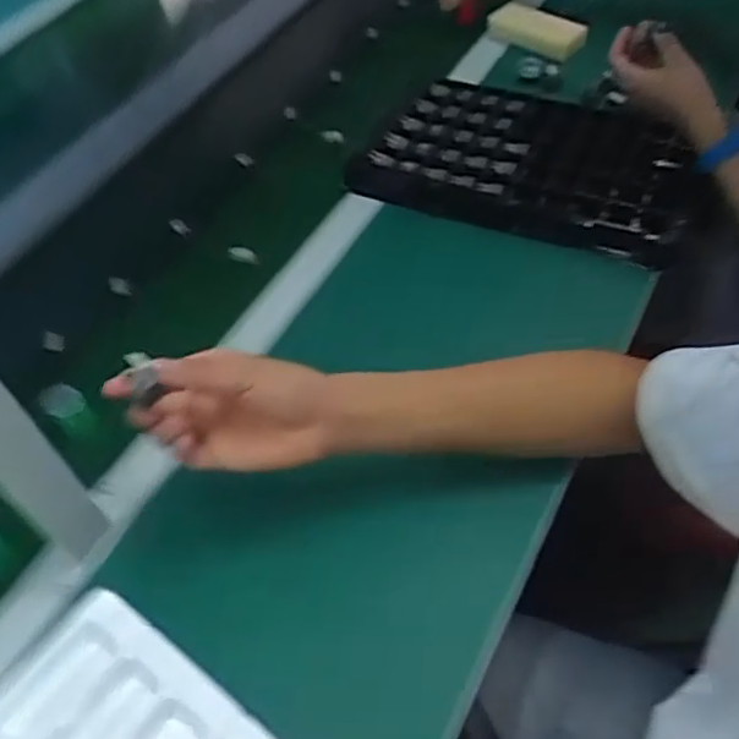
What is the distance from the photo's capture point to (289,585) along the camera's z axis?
60.2 cm

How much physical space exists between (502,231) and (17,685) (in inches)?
22.57

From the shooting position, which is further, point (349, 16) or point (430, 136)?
point (349, 16)

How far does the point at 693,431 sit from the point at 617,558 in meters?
0.349

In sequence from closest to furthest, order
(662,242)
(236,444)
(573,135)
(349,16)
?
(236,444) → (662,242) → (573,135) → (349,16)

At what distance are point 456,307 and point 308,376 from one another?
28.5 cm

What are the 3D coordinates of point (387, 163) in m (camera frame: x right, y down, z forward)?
(0.019, -0.219, 0.791)

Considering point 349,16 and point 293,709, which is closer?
point 293,709

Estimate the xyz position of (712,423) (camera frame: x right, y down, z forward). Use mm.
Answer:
(215, 34, 466)

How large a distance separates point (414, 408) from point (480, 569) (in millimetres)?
175

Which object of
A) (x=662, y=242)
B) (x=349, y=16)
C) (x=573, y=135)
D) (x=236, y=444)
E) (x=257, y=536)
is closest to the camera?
(x=236, y=444)

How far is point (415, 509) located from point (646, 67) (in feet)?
1.536

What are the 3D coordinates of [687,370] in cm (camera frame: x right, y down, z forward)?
(21.1, 0.0, 49.4)

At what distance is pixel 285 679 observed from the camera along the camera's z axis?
1.966 feet

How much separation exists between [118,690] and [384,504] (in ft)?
0.767

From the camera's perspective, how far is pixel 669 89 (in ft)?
2.339

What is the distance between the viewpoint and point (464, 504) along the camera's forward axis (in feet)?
1.985

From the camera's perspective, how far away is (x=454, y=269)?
75.2cm

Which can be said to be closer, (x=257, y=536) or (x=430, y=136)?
(x=257, y=536)

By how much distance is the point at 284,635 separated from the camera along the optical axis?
0.602 metres

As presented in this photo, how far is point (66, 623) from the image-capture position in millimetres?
523

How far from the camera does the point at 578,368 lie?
549 millimetres

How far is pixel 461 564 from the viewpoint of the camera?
61.2cm
